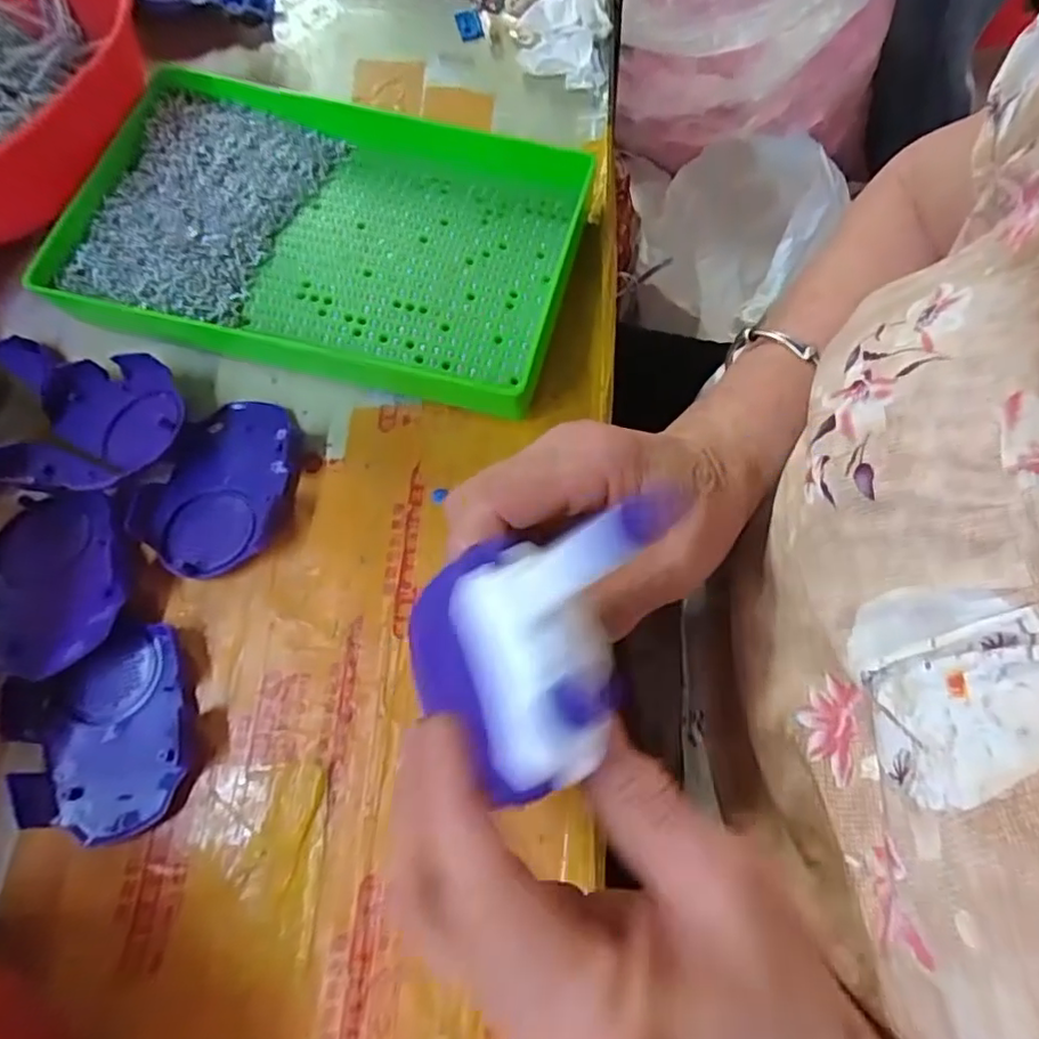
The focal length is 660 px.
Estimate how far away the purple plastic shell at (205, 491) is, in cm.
30.4
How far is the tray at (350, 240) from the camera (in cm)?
33.8
